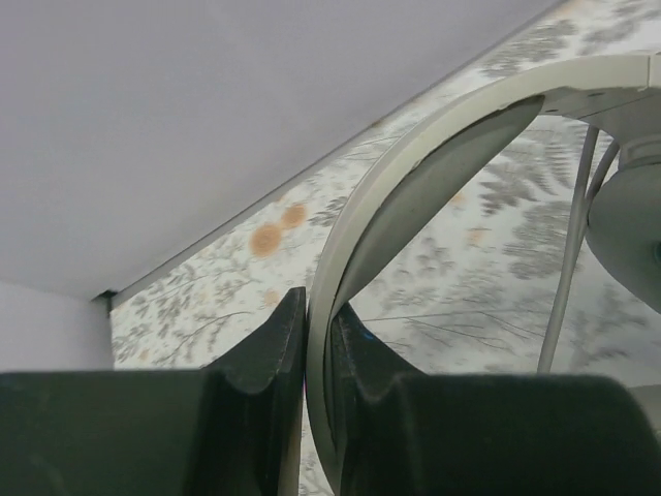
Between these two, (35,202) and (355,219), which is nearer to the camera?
(355,219)

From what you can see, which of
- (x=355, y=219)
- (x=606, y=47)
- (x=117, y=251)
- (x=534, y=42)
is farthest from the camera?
(x=117, y=251)

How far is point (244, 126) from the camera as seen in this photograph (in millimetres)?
397

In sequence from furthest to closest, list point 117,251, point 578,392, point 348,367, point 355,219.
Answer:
point 117,251, point 355,219, point 348,367, point 578,392

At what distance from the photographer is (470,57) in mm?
397

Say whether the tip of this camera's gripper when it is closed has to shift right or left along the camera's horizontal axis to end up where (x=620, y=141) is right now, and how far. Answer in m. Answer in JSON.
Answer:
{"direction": "right", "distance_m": 0.098}

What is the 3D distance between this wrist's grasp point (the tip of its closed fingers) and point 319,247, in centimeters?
24.7

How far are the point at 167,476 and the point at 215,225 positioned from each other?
0.475 meters

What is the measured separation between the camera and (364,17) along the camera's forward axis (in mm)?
345

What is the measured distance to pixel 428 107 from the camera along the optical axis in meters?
0.395

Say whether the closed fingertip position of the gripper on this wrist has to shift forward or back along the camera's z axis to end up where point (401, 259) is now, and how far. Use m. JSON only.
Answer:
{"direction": "forward", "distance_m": 0.201}

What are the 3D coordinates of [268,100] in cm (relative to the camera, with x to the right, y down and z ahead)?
(-5.2, -14.3, 38.3)

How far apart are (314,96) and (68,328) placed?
1.332 feet

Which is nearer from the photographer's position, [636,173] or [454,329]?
[636,173]

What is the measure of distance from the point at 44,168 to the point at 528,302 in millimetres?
425

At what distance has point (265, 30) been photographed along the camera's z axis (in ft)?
1.082

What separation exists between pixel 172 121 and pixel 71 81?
0.271 ft

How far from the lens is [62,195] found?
39.5 centimetres

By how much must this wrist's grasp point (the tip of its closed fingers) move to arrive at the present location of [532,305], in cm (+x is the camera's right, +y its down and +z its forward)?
(15.2, 2.1, 14.0)

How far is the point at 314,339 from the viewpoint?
117 mm

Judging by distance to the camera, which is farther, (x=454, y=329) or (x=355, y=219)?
(x=454, y=329)

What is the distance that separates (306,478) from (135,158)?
1.068 ft

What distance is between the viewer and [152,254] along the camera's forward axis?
0.502 metres

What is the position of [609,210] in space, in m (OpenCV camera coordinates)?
(0.103, -0.015, 0.144)

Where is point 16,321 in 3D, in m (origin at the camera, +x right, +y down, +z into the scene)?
(-0.342, 0.078, 0.446)

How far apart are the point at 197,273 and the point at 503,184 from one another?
329 millimetres

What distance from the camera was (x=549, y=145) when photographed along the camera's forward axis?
32.5 cm
